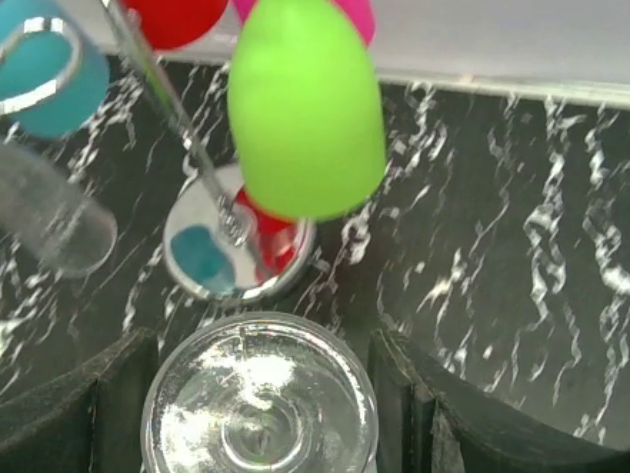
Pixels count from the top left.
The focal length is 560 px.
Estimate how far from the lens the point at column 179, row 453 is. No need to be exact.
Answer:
12 centimeters
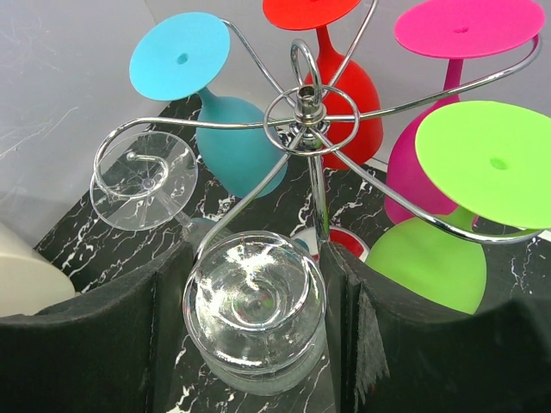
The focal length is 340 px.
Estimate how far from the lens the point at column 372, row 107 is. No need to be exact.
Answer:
30 centimeters
